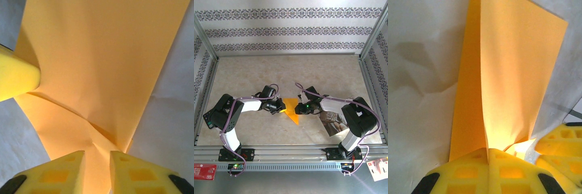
gripper move toward the paper located at (510, 73) (cm) ... 1.3 to the right, 4.3 up and 2.7 forward
